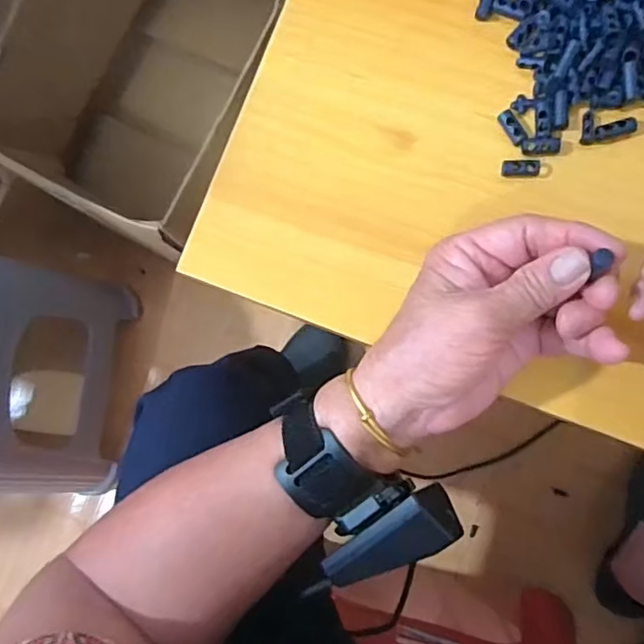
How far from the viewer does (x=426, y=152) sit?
31.6 centimetres

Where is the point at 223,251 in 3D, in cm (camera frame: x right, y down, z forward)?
(-5.4, -3.7, 32.1)

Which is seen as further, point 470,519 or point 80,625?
point 470,519

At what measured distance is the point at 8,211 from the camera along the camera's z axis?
89.0 cm

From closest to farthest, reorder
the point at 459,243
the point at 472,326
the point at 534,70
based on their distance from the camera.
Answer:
the point at 472,326 < the point at 459,243 < the point at 534,70

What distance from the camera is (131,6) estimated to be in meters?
0.802

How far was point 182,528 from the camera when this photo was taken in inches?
10.73

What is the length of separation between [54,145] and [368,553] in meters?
0.709

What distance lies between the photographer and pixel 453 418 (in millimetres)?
265

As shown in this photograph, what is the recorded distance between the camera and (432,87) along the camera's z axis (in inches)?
12.59

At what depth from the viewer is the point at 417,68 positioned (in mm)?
322

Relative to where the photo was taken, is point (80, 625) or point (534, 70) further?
point (534, 70)

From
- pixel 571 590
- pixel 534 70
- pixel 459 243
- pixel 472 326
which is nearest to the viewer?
pixel 472 326

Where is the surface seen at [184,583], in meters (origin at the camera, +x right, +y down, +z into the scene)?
(-0.065, 0.125, 0.267)

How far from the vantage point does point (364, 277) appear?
321 millimetres

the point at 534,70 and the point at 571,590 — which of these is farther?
the point at 571,590

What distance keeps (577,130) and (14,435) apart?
1.913 ft

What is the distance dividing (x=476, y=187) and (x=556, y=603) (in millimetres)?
559

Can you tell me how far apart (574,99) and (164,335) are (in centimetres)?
61.4

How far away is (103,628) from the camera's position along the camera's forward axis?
0.875 ft

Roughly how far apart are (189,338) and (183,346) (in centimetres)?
1.3

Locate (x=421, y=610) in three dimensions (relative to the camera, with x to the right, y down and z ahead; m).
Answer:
(0.117, 0.340, 0.661)

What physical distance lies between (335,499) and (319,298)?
110mm
